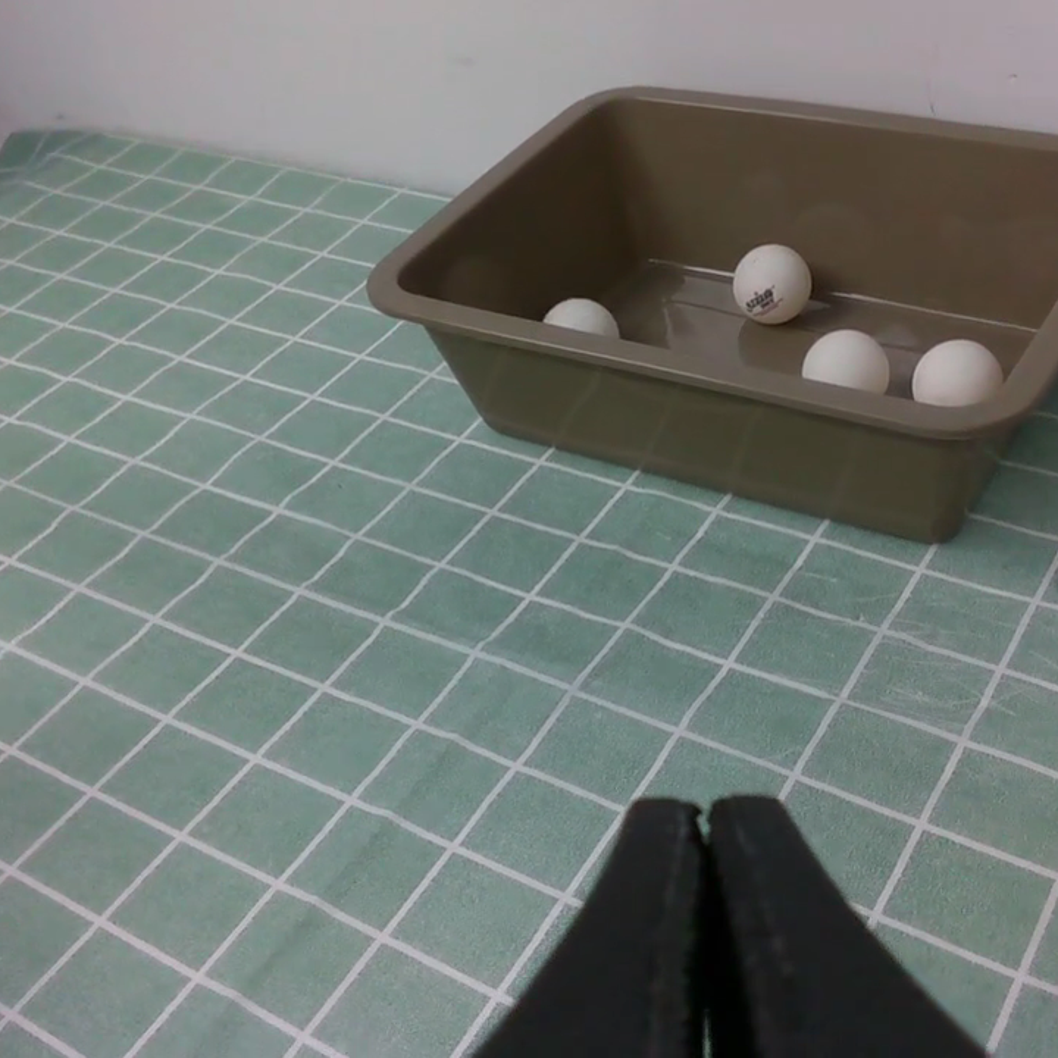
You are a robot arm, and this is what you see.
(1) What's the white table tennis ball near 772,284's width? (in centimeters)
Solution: 4.0
